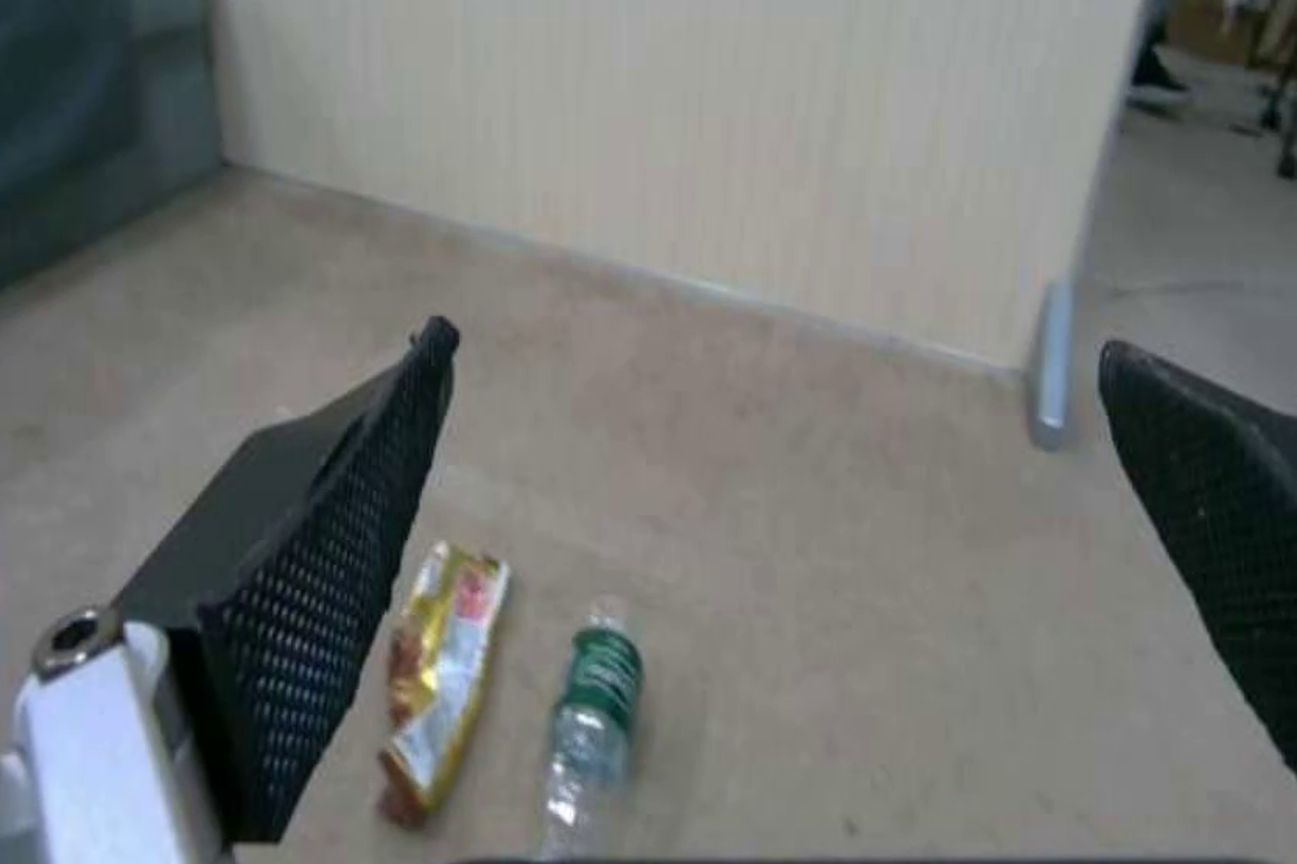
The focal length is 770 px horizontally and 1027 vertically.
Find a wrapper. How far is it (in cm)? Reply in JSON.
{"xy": [441, 674], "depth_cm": 57.9}
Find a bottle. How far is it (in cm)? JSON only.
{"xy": [594, 713], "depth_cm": 52.1}
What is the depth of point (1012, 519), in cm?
83.7
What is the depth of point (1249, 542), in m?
0.088
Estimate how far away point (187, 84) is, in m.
1.070
